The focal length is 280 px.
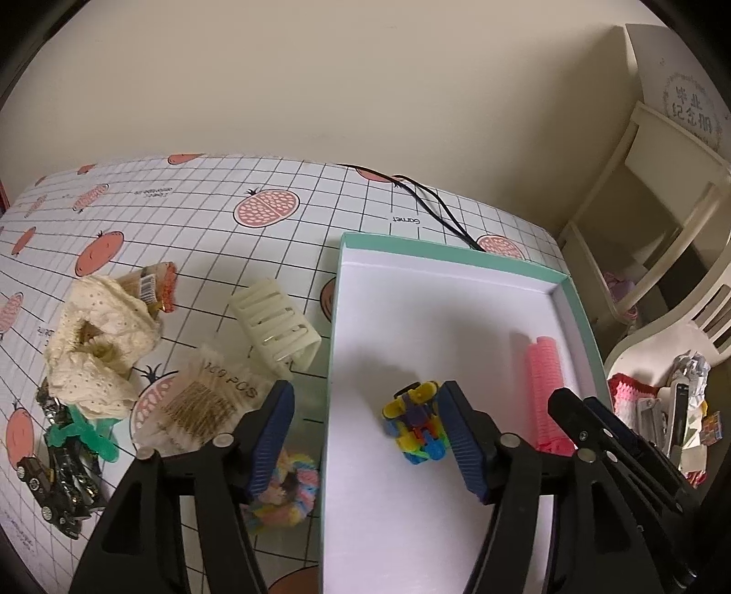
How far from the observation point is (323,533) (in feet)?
0.320

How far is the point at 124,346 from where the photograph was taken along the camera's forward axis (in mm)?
134

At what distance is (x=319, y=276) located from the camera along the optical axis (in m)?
0.218

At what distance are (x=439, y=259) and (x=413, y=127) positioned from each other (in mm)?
241

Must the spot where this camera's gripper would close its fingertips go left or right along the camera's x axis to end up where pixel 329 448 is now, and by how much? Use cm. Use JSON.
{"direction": "left", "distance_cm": 2.0}

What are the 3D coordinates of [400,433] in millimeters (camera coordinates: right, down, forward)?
(19, 62, 136)

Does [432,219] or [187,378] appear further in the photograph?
[432,219]

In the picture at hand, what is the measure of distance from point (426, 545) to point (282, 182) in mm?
355

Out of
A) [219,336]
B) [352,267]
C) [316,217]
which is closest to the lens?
[219,336]

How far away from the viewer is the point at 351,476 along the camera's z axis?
140 millimetres

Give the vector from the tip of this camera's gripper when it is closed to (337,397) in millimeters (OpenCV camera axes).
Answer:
(-16, 15, 34)

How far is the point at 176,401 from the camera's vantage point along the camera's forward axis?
113 millimetres

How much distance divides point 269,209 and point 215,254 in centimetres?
7.6

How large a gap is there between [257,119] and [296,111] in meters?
0.064

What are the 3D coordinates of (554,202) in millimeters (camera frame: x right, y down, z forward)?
(324, -191, 368)

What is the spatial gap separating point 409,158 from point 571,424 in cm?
39.1

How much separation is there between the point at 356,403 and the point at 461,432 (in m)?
0.089

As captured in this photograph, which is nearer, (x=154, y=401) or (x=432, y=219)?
(x=154, y=401)

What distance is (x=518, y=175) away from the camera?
0.352 metres

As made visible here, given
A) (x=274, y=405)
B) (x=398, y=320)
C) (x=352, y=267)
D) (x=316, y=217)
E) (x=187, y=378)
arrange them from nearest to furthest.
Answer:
(x=274, y=405), (x=187, y=378), (x=398, y=320), (x=352, y=267), (x=316, y=217)

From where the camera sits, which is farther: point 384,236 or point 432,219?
point 432,219

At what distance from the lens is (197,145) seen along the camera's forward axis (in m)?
0.356

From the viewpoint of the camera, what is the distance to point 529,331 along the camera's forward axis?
218mm

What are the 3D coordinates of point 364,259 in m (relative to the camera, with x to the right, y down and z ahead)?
(0.000, -0.044, 0.222)

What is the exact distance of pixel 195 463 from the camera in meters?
0.064

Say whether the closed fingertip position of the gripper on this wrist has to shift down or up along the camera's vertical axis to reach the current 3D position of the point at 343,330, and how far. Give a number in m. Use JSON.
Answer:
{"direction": "up", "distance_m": 0.024}

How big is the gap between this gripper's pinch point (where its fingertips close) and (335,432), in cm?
4.4
